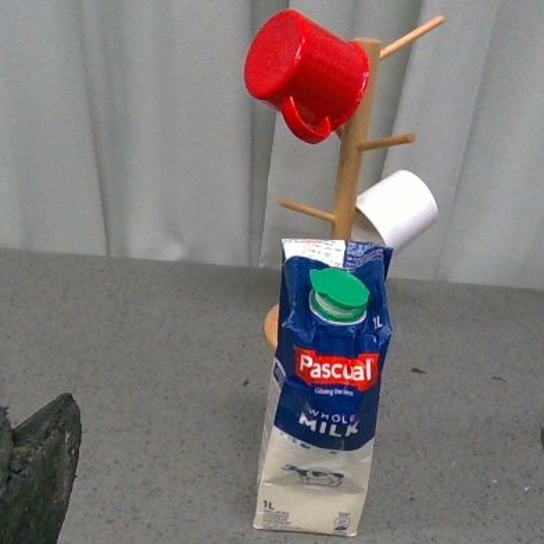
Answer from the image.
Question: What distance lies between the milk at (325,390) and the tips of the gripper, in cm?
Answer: 20

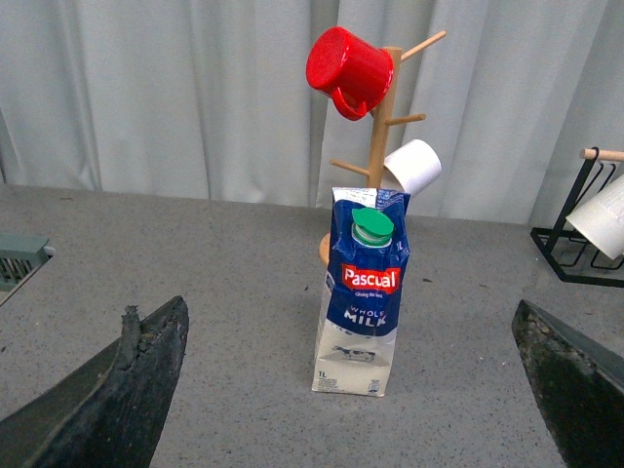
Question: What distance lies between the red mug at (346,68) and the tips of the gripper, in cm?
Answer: 35

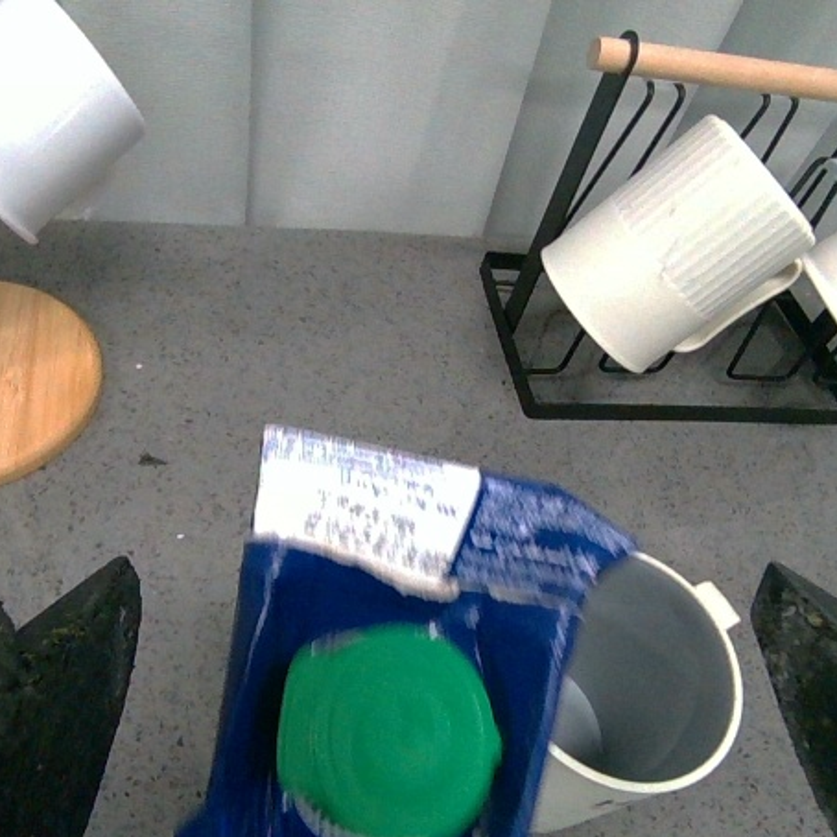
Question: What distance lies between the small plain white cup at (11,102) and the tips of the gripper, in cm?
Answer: 25

